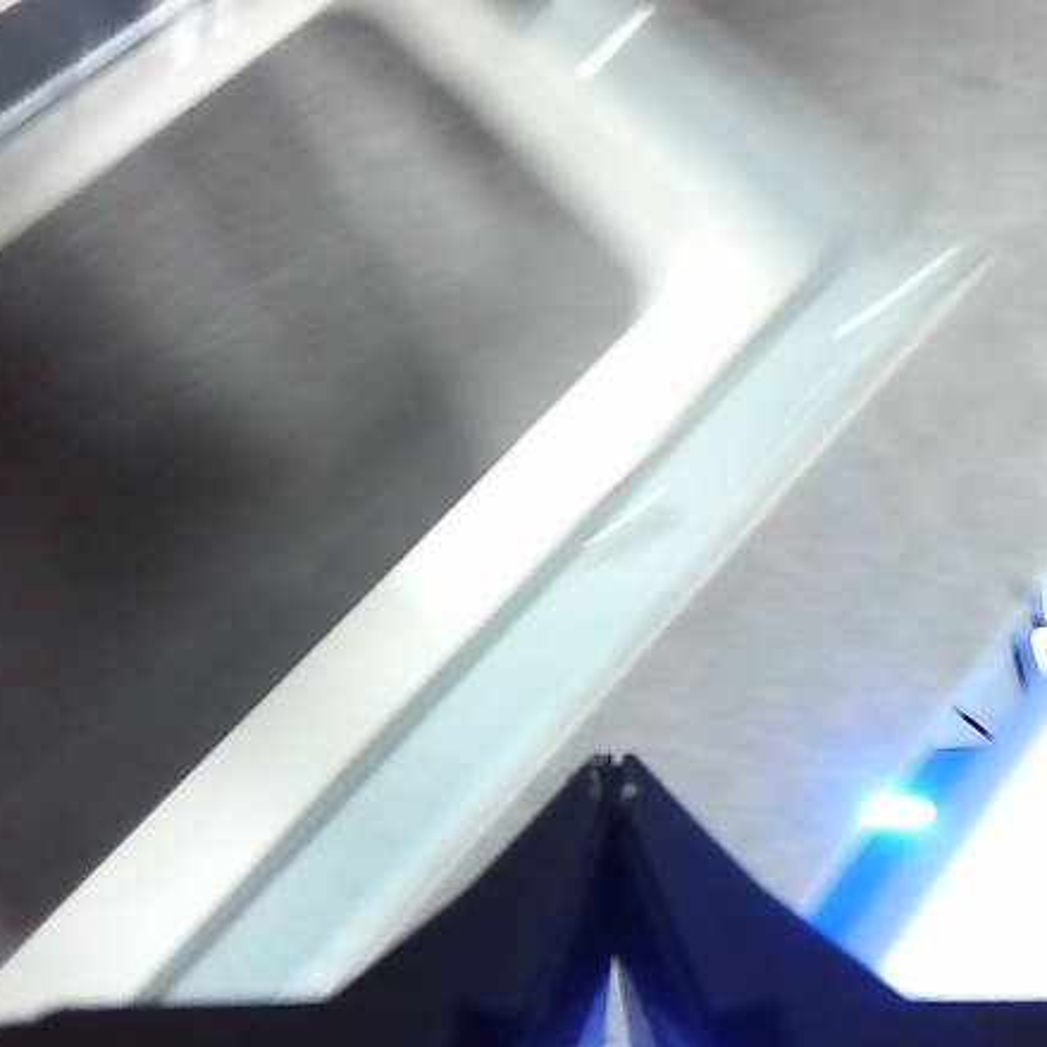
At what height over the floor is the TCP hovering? About 14.5 cm.
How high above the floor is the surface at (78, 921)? About 0.0 cm.
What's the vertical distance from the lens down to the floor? About 26.0 cm.
